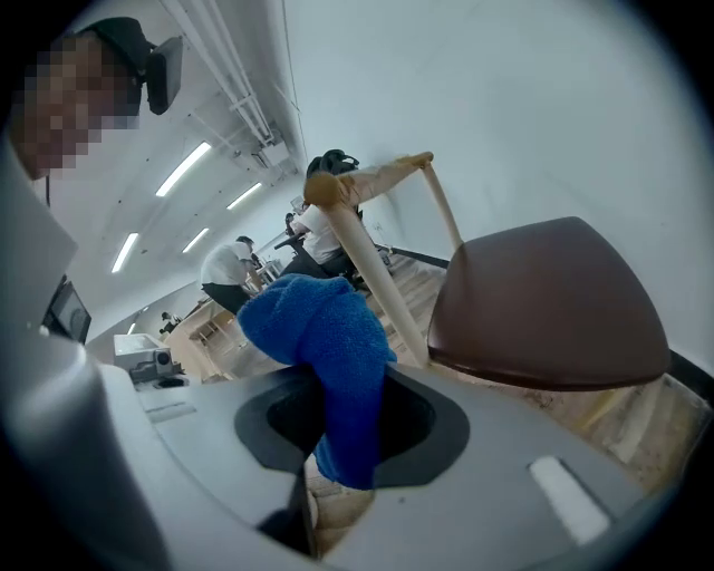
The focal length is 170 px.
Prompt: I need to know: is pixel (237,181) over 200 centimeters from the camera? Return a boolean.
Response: true

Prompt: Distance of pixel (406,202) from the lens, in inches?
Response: 42.9 inches

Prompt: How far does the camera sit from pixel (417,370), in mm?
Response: 83 millimeters

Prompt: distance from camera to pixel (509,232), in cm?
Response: 32.7 centimeters

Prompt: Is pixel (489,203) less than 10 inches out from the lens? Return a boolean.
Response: false

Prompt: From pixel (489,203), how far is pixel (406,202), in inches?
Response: 25.1 inches

